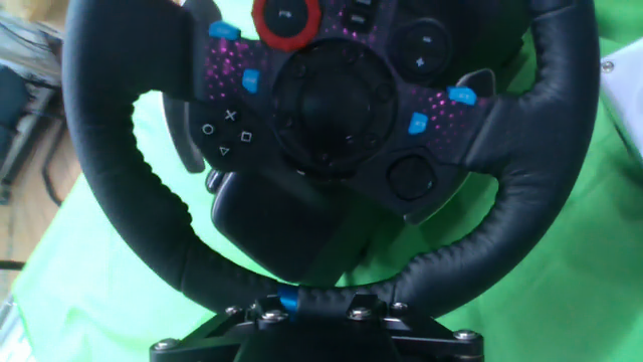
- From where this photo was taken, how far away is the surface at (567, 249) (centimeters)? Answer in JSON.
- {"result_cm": 31.6}
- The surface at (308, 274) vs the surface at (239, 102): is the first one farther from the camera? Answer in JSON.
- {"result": true}
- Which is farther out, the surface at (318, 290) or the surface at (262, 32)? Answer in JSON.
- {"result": "surface at (318, 290)"}
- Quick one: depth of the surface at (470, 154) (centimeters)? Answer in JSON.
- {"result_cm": 25.0}
